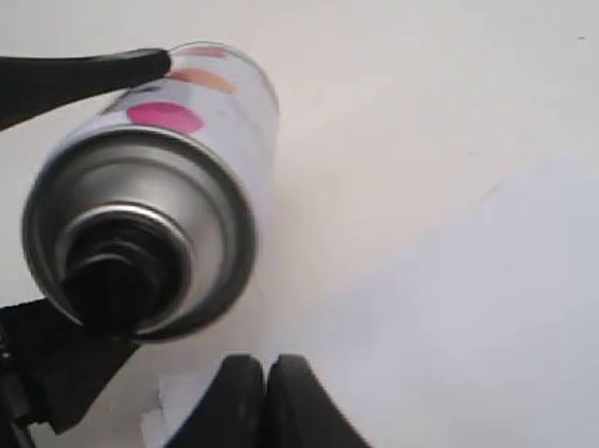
does the gripper need to shift right to line up with the nozzle at (111,289)
(yes/no)
It may not be in the frame, in which case answer 'missing'.
Answer:
no
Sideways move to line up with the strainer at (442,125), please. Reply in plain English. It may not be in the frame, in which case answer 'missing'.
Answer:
missing
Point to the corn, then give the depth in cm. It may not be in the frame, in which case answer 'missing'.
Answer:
missing
